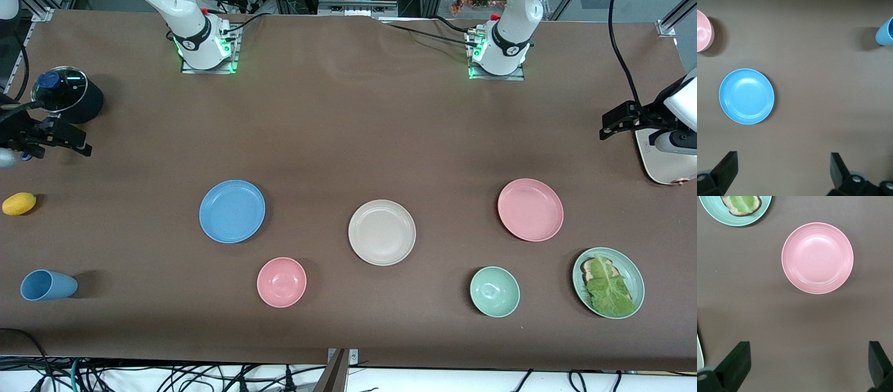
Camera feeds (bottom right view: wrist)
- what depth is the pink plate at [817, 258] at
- Roughly 22.4 inches from the viewpoint.
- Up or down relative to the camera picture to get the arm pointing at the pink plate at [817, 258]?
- Should be up.
